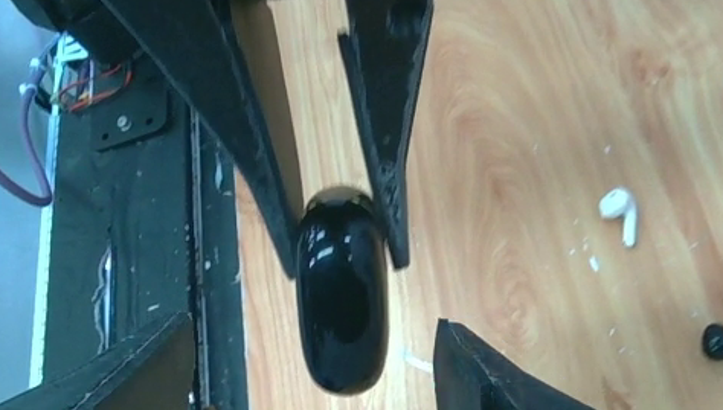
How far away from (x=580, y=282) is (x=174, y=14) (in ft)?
0.948

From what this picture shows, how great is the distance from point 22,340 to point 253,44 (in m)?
0.402

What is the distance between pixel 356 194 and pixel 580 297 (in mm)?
225

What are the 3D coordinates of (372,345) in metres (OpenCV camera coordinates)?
(0.003, 0.034, 0.158)

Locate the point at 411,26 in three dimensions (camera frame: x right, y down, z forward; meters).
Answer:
(0.010, -0.035, 0.132)

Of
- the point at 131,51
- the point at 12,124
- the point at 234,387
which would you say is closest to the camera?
the point at 234,387

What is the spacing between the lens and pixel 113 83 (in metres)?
0.527

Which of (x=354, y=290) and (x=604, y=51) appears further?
(x=604, y=51)

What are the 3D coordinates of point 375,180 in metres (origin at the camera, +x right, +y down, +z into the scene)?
(0.003, -0.006, 0.161)

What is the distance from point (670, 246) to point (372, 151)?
25.5 cm

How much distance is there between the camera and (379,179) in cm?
16.0

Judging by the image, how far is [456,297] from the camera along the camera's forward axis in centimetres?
37.4

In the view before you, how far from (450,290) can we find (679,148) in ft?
0.487

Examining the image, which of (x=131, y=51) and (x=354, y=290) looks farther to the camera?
(x=131, y=51)

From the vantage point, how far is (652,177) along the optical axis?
0.369 m

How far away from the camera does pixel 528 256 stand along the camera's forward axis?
1.217 feet

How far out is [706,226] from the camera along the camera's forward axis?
34.8 cm

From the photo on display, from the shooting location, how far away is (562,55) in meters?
0.420

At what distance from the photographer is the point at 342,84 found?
1.526 feet

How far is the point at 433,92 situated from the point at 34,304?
324 millimetres

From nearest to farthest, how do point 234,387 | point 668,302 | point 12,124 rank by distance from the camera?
point 668,302 < point 234,387 < point 12,124

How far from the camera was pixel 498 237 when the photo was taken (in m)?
0.382

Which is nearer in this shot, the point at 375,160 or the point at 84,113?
the point at 375,160
